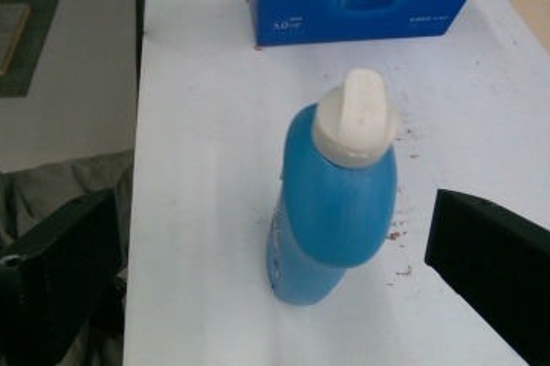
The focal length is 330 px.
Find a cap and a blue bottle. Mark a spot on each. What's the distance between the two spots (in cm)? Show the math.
Cap: pixel (356, 124), depth ≈ 12.2 cm
Blue bottle: pixel (333, 212), depth ≈ 13.8 cm
Difference in the image plane ≈ 3.4 cm
Depth difference = 13.8 - 12.2 = 1.6 cm
Total distance = sqrt(difference in the image plane^2 + depth difference^2) = sqrt(3.4^2 + 1.6^2) = 3.8 cm
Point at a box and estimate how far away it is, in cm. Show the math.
Position in the image: (291, 22)
Opposite edges: (252, 22), (451, 22)
Span in the image = 451 - 252 = 199 px
Actual span ≈ 25.0 cm
Distance from the camera = focal length * actual span / span in the image = 330 * 25.0 / 199 = 41.5 cm
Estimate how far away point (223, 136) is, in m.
0.357
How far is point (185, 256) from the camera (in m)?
0.297
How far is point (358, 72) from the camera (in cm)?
12.7
